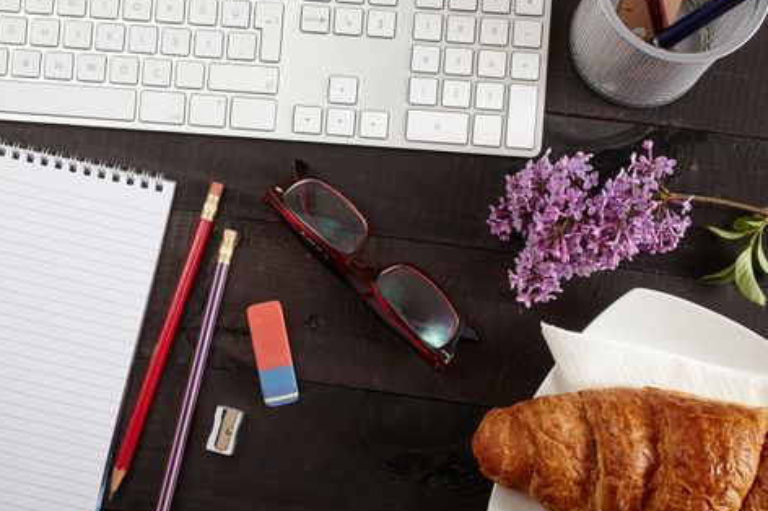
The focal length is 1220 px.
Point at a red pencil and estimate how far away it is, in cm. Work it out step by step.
Location: (165, 339)
Edges: (113, 492), (220, 186)
Size in pixels = sqrt((220 - 113)^2 + (492 - 186)^2) = 324 px
True size: about 18.4 cm
Depth = focal length * true size / size in pixels = 1220 * 18.4 / 324 = 69.3 cm
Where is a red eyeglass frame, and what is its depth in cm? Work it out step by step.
Location: (365, 270)
Edges: (274, 186), (453, 355)
Size in pixels = sqrt((453 - 274)^2 + (355 - 186)^2) = 246 px
True size: about 14.0 cm
Depth = focal length * true size / size in pixels = 1220 * 14.0 / 246 = 69.4 cm
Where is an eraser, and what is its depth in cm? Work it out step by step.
Location: (272, 353)
Edges: (262, 303), (282, 404)
Size in pixels = sqrt((282 - 262)^2 + (404 - 303)^2) = 103 px
True size: about 5.8 cm
Depth = focal length * true size / size in pixels = 1220 * 5.8 / 103 = 68.7 cm
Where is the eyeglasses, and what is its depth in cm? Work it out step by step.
Location: (368, 280)
Edges: (275, 186), (454, 349)
Size in pixels = sqrt((454 - 275)^2 + (349 - 186)^2) = 242 px
True size: about 13.7 cm
Depth = focal length * true size / size in pixels = 1220 * 13.7 / 242 = 69.1 cm
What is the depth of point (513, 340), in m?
0.696
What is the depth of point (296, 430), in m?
0.696
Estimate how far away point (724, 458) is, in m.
0.595
